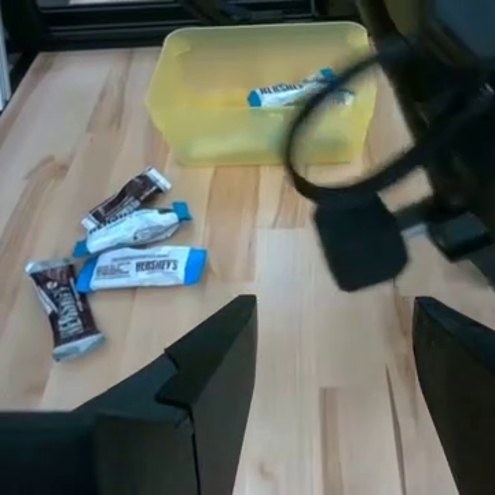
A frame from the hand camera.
The gripper needs to line up with the yellow bin near column 220, row 62; what side-to-side move does that take? (Unit: centimetres) Just the number. Count right as positive.

-9.3

would 20 centimeters of forward travel leave the gripper short of the yellow bin near column 220, row 62

yes

In the wrist camera's image, what's the vertical gap between the yellow bin near column 220, row 62 and the gripper's pointing direction? (Unit: centimetres) Just the number. Positive means down.

-7.1

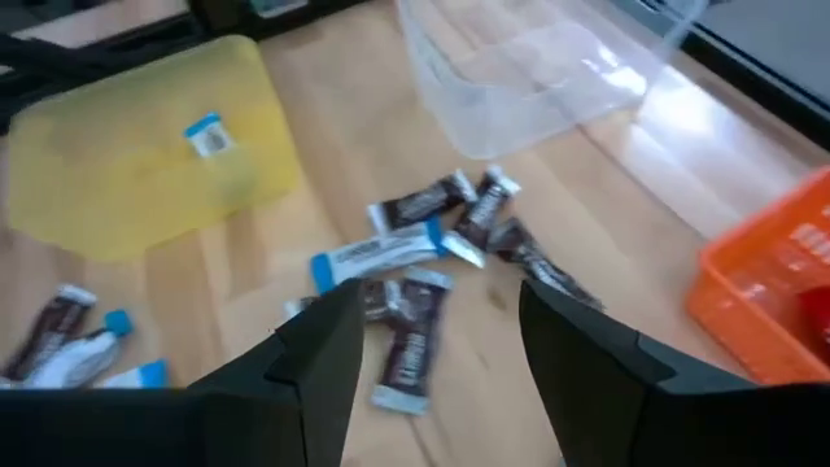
The gripper needs to line up with the orange bin near column 765, row 263; what side-to-side move does that take? (Unit: centimetres) Just the number. Count right as positive.

21.6

would 20 centimeters of forward travel leave the gripper short of the orange bin near column 765, row 263

no

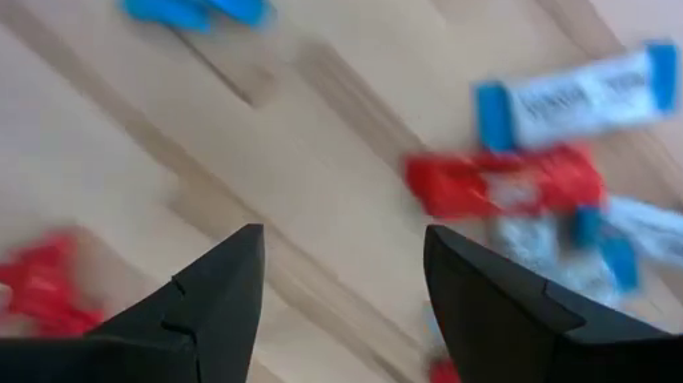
The gripper needs to line up with the red candy bar near column 486, row 185; what side-to-side move does that take? (Unit: centimetres) Just the number. Use signs: + is right.

6.6

would 5 centimeters of forward travel leave the gripper short of the red candy bar near column 486, row 185

yes

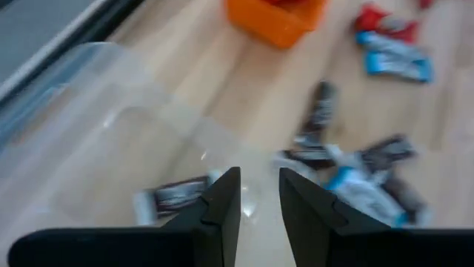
The gripper needs to line up with the dark brown candy bar near column 392, row 150; what side-to-side move does that take? (Unit: centimetres) Just the number. Positive means right.

16.7

would 8.4 centimeters of forward travel leave the gripper short of the dark brown candy bar near column 392, row 150

yes

